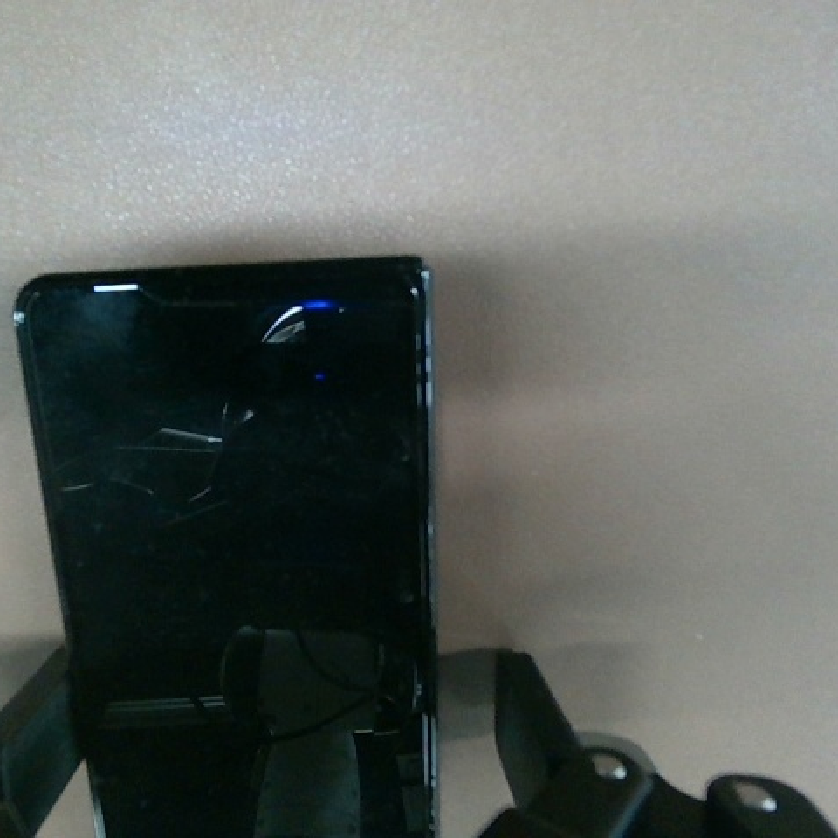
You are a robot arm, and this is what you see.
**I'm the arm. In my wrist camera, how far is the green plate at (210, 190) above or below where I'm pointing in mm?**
no green plate visible

